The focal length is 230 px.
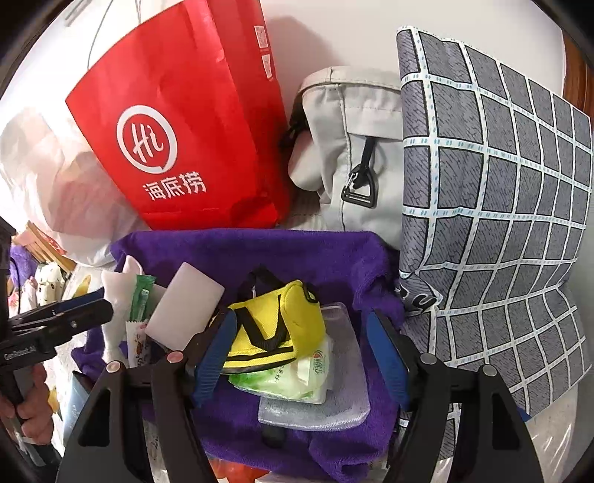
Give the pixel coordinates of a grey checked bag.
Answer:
(501,223)

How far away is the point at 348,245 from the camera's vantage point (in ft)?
0.696

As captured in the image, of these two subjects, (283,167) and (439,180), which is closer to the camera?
(439,180)

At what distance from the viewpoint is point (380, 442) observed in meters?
0.106

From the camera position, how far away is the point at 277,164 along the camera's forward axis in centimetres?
23.6

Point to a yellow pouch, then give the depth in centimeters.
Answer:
(282,320), 15.5 centimeters

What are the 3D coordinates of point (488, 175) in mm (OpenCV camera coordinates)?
(120, -50, 104)

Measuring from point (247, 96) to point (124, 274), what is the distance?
23.2cm

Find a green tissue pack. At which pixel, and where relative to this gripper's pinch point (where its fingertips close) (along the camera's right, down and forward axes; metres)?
[297,379], offset (-0.004, 0.052, 0.014)

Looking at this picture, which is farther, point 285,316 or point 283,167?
point 283,167

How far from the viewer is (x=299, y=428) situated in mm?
135

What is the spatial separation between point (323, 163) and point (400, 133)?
0.264ft

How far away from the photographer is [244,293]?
0.730 ft

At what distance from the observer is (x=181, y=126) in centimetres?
16.2

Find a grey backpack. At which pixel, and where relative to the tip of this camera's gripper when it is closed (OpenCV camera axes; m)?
(349, 156), offset (0.041, -0.122, 0.060)

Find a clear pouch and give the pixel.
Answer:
(334, 405)

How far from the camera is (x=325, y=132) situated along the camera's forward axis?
18.0 cm

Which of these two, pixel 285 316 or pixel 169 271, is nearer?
pixel 285 316

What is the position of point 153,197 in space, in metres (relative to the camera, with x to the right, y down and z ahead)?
(-0.189, -0.070, 0.241)

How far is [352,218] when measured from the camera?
214 millimetres

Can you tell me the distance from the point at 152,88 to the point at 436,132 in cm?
22.1

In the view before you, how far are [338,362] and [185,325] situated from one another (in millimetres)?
139
